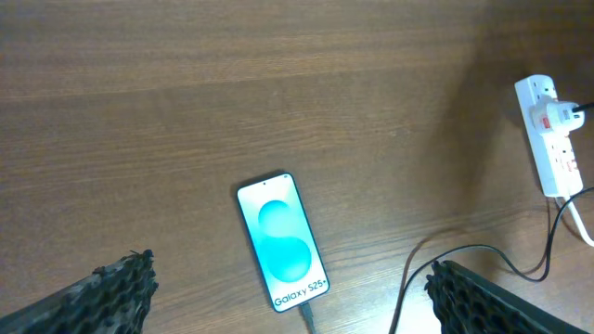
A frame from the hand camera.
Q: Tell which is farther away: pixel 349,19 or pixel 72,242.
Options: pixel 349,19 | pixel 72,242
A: pixel 349,19
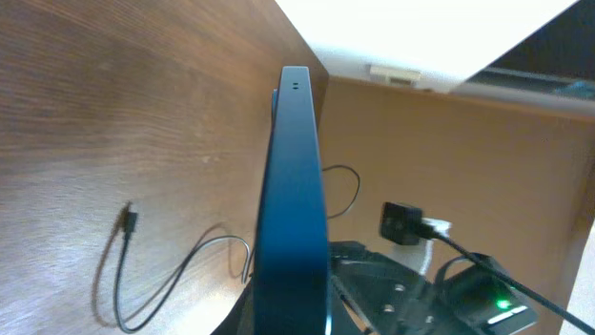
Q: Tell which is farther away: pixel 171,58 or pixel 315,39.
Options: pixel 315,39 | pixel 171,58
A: pixel 315,39
